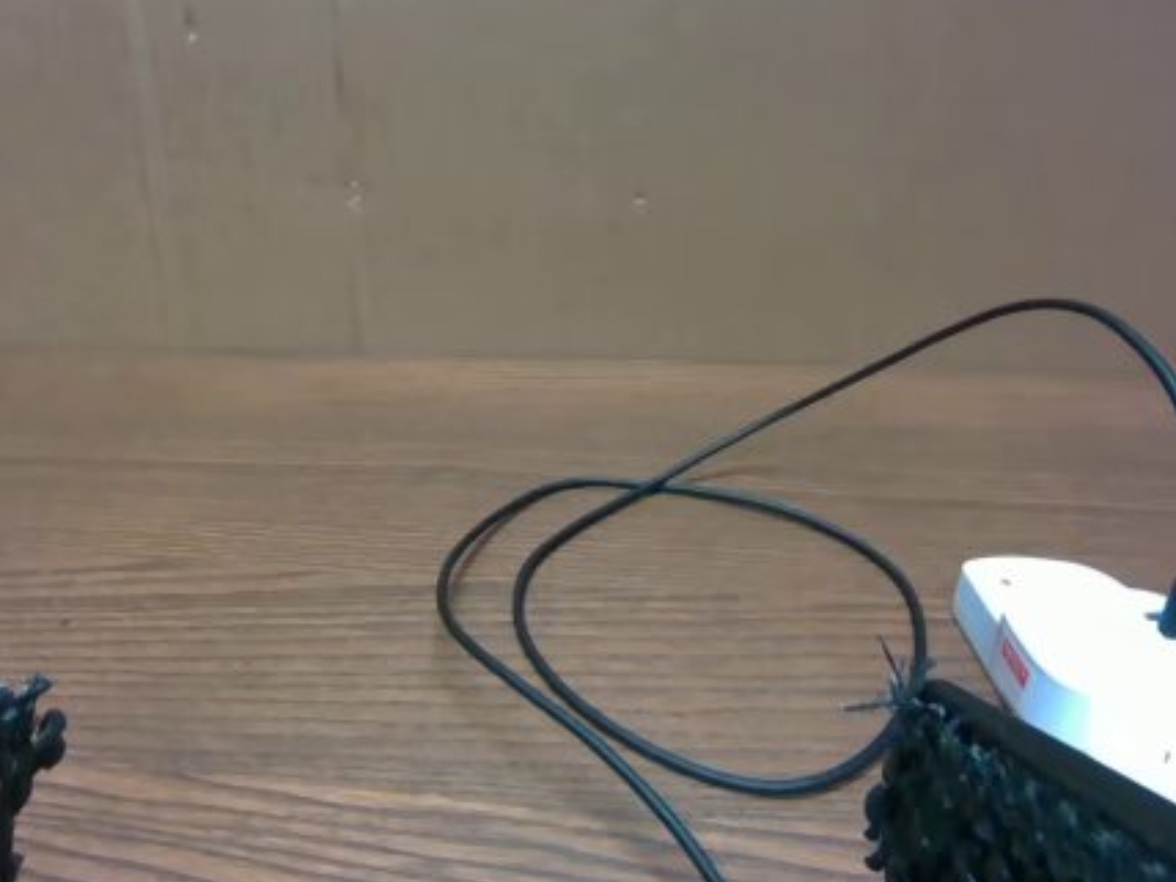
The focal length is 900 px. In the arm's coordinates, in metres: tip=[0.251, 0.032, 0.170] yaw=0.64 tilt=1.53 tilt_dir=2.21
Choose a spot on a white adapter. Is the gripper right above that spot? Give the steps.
White adapter: pixel (1149, 699)
Where the gripper would land: below the image
Error right in the image: about 0.201 m
Error up in the image: about 0.130 m
Image right, in the arm's axes = (cos(yaw), sin(yaw)) = (cos(0.64), sin(0.64)) = (0.802, 0.597)
Image up, in the arm's axes = (-sin(yaw), cos(yaw)) = (-0.597, 0.802)
Move = error right * image right + error up * image up = 0.201 * (0.802, 0.597) + 0.130 * (-0.597, 0.802) = (0.084, 0.224) m
New position = tip + move = (0.251, 0.032) + (0.084, 0.224) = (0.335, 0.256) m
Distance to move = sqrt(0.084^2 + 0.224^2) = 0.239 m
Lined up (within 0.02 m)? 0.239 >= 0.02, so no
